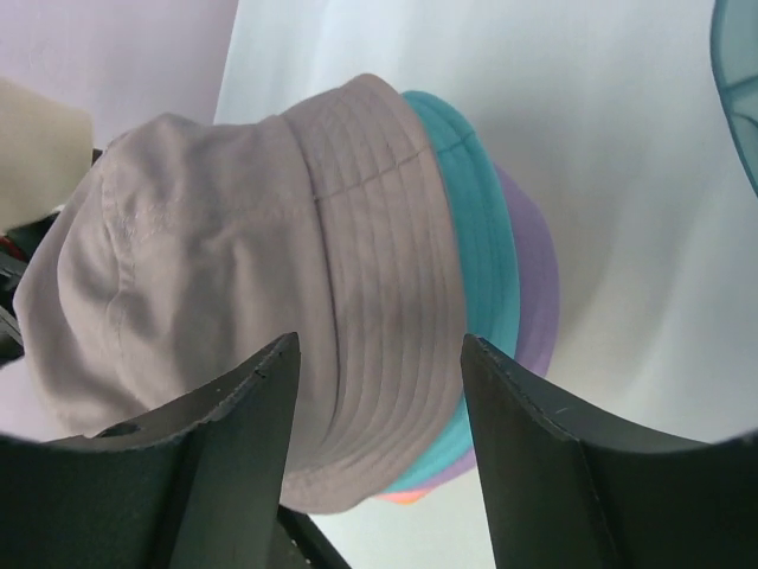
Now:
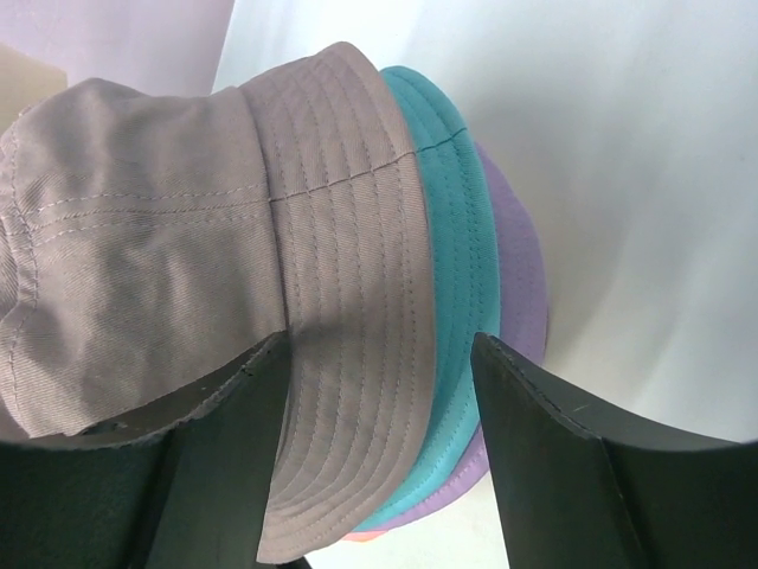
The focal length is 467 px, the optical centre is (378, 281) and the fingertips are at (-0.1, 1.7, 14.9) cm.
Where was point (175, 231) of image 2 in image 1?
[239, 225]
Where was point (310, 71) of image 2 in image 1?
[340, 98]
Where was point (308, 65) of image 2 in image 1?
[338, 94]
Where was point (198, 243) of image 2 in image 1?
[257, 234]
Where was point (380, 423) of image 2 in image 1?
[420, 384]
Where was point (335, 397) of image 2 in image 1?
[378, 364]
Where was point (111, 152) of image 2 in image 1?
[186, 167]
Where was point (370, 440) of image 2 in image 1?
[411, 399]
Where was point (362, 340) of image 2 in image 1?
[400, 310]
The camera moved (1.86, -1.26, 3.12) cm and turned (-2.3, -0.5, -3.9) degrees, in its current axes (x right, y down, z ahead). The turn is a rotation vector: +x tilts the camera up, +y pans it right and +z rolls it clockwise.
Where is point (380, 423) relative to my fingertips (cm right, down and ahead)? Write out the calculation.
In image 1: (420, 384)
Lens distortion: small
Corrected for the turn = (420, 384) rotated by (2.3, 0.5, 3.9) degrees = (417, 367)
Shift in y = 367 - 423 = -56 px
Pixels from centre = 367 - 281 = 86 px
Depth = (focal length * move down - pixels from centre * move ahead) / shift = (467 * (-1.26) - 86 * 3.12) / (-56) = (-588.42 - 268.32) / (-56) = -856.74 / (-56) = 15.3 cm
Right of the camera = (x - centre x) * depth / focal length = (380 - 378) * 15.3 / 467 = 0.1 cm
Down from the camera = (y - centre y) * depth / focal length = (423 - 281) * 15.3 / 467 = 4.7 cm
Offset = (right, down, depth) - fingertips = (0.1, 4.7, 15.3) - (-0.1, 1.7, 14.9) = (0.2, 3.0, 0.4) cm
Would the fingertips close on that exact spot? no
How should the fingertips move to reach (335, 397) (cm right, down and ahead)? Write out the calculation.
In image 1: (378, 364)
Lens distortion: small
Corrected for the turn = (378, 364) rotated by (2.3, 0.5, 3.9) degrees = (377, 345)
Shift in y = 345 - 397 = -52 px
Pixels from centre = 345 - 281 = 64 px
Depth = (focal length * move down - pixels from centre * move ahead) / shift = (467 * (-1.26) - 64 * 3.12) / (-52) = (-588.42 - 199.68) / (-52) = -788.1 / (-52) = 15.2 cm
Right of the camera = (x - centre x) * depth / focal length = (335 - 378) * 15.2 / 467 = -1.4 cm
Down from the camera = (y - centre y) * depth / focal length = (397 - 281) * 15.2 / 467 = 3.8 cm
Offset = (right, down, depth) - fingertips = (-1.4, 3.8, 15.2) - (-0.1, 1.7, 14.9) = (-1.3, 2.1, 0.3) cm
Would the fingertips close on that exact spot? maybe
